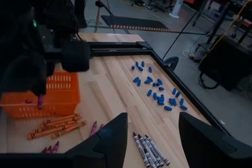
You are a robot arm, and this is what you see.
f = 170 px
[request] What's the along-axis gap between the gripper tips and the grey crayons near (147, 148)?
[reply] 0.229 m
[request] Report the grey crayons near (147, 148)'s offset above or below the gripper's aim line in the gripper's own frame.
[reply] down by 0.213 m
